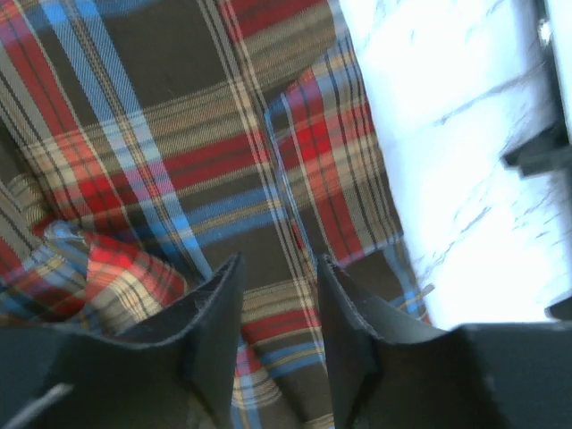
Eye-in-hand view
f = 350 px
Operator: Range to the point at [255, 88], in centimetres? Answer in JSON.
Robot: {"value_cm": 16.7}
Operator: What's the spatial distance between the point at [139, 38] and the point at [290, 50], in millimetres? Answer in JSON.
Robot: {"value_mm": 68}
